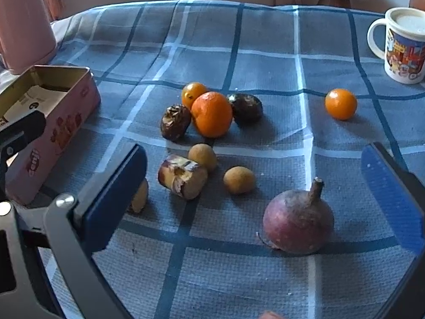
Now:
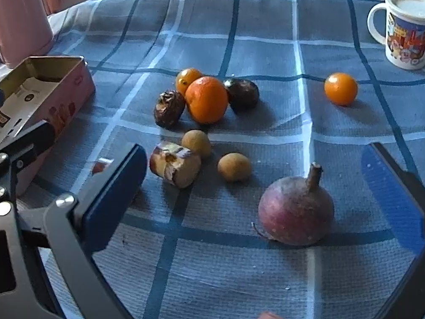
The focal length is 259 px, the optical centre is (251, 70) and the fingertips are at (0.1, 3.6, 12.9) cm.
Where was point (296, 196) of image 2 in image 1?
[299, 209]
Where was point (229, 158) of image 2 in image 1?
[235, 171]
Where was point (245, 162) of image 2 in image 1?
[250, 176]
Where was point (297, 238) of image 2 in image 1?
[299, 247]
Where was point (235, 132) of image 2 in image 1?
[240, 146]
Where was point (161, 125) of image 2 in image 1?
[167, 138]
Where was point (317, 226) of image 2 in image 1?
[318, 236]
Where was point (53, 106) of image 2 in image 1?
[60, 117]
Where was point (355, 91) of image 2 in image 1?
[354, 106]
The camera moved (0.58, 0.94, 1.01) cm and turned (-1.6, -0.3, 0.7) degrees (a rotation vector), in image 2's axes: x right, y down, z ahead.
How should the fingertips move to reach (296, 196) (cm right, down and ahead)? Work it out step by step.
Match in image 1: (299, 209)
Lens distortion: too large to triangulate
Depth ≈ 14.4 cm
Right of the camera ≈ 2.7 cm
Down from the camera ≈ 7.7 cm
From the fingertips = (right, down, depth) - fingertips = (2.7, 7.7, 14.4) - (0.1, 3.6, 12.9) = (2.6, 4.1, 1.5) cm
Between the fingers? no
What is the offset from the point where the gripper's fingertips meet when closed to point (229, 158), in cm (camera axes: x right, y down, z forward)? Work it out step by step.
Match in image 1: (235, 171)
Lens distortion: small
Without the rotation = (235, 171) rotated by (1.6, 0.3, -0.7) degrees = (238, 163)
Shift in x = 238 - 229 = 9 px, too small to triangulate
Depth ≈ 20.1 cm
Right of the camera ≈ -1.8 cm
Down from the camera ≈ 7.1 cm
From the fingertips = (right, down, depth) - fingertips = (-1.8, 7.1, 20.1) - (0.1, 3.6, 12.9) = (-1.9, 3.5, 7.2) cm
Between the fingers? no
